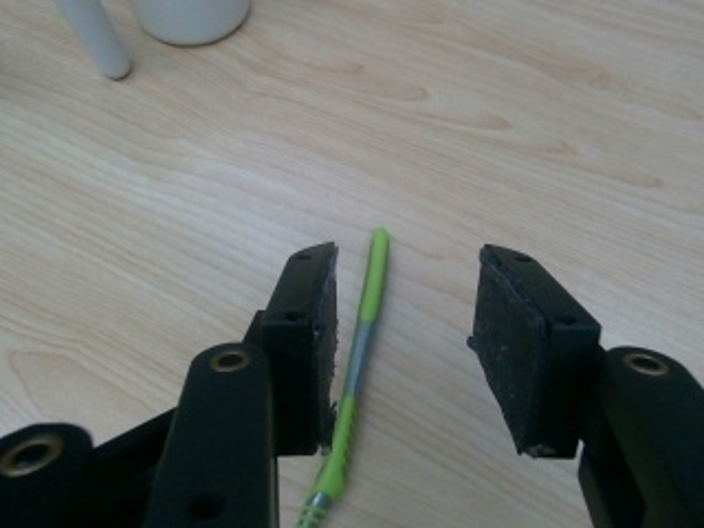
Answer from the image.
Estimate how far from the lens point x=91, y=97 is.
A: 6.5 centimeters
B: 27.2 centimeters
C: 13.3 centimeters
B

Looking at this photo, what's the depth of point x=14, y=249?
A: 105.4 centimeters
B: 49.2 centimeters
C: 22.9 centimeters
C

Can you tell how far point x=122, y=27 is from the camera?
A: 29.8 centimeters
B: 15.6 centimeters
A

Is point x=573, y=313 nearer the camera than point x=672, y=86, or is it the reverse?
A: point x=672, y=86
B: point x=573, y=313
B

